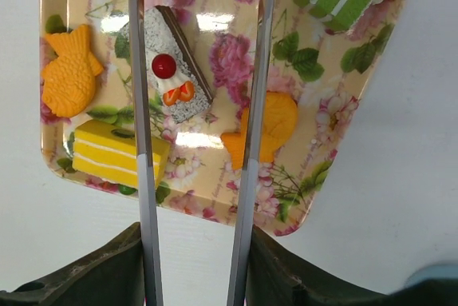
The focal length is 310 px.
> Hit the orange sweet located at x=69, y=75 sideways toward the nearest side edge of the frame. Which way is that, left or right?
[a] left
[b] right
[a] left
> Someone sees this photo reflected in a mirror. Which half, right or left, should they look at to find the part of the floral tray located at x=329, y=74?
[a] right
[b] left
[b] left
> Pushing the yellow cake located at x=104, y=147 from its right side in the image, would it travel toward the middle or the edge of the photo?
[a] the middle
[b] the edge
[b] the edge
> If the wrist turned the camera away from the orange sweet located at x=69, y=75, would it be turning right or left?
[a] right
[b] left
[a] right
